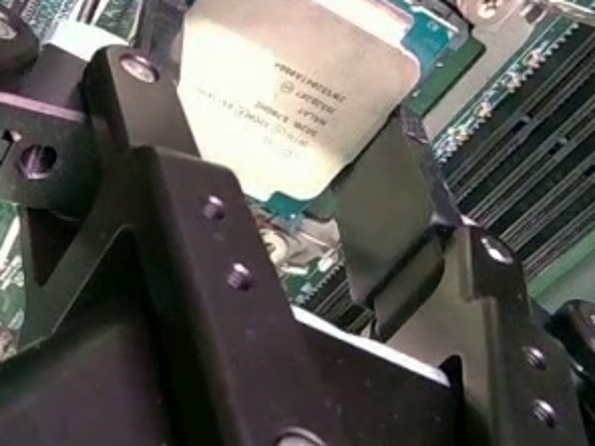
From where the camera sits, does the spot at (286, 324) lie nearer than the cpu at (294, 77)? (Y/N)
Y

which is deeper the spot at (473, 236) or the spot at (368, 67)
spot at (368, 67)

Of the two, the spot at (191, 434) and the spot at (256, 163), which is closest to the camera?
spot at (191, 434)

